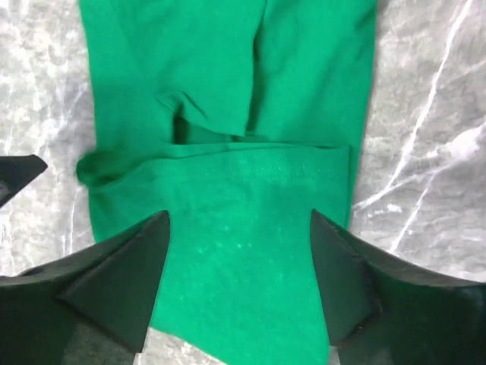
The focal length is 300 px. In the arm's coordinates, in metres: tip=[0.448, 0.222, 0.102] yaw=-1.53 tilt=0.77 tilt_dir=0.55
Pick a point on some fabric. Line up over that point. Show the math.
Fabric: at (231, 102)
Spot straight below the gripper: (286, 187)
Gap right in the picture ≈ -0.038 m
Gap up in the picture ≈ 0.060 m
Picture right, in the arm's axes = (cos(yaw), sin(yaw)) = (cos(-1.53), sin(-1.53)) = (0.041, -0.999)
Picture up, in the arm's axes = (-sin(yaw), cos(yaw)) = (0.999, 0.041)
Move = gap right × picture right + gap up × picture up = -0.038 × (0.041, -0.999) + 0.060 × (0.999, 0.041) = (0.058, 0.040) m
Target = tip + move = (0.448, 0.222) + (0.058, 0.040) = (0.506, 0.262) m
Distance to move = √(0.058² + 0.040²) = 0.070 m
Already lined up (within 0.02 m)? 0.070 ≥ 0.02, so no
